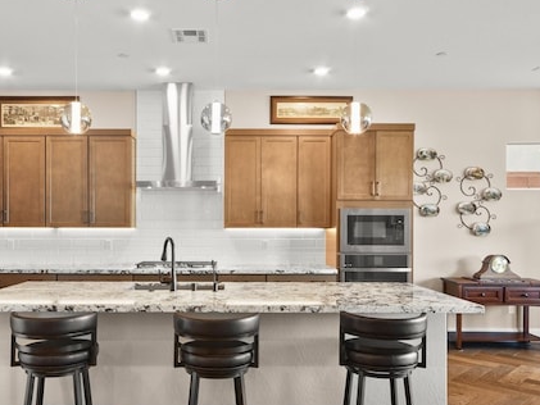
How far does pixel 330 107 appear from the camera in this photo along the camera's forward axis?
6.09m

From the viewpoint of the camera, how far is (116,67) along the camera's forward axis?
195 inches

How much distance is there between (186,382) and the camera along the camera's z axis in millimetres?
3112

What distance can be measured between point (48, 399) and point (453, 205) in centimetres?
488

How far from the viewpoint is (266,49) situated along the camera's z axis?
458 centimetres

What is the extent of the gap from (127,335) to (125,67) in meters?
2.96

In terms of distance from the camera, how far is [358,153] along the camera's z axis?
5443 millimetres

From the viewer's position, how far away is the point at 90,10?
12.0 feet

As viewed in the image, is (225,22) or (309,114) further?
(309,114)

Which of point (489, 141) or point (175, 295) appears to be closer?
point (175, 295)

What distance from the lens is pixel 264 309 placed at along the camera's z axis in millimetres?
2694

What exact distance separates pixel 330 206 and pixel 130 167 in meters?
2.31

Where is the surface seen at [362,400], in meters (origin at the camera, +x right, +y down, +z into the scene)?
(0.50, 1.09, 2.71)

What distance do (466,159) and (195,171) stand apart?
3.22 metres

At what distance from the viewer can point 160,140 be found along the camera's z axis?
584 centimetres

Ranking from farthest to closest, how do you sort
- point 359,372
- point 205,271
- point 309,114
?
point 309,114, point 205,271, point 359,372

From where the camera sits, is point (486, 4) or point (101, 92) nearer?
point (486, 4)

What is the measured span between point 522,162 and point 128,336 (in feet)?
17.1

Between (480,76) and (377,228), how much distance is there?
1.97 meters

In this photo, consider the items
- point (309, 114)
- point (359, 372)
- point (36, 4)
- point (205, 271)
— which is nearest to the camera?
point (359, 372)

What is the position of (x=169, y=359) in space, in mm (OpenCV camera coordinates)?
(-648, 1019, 3107)

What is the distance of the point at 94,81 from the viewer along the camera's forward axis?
541cm

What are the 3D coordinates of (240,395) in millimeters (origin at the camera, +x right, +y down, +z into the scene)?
(-164, 1070, 2682)
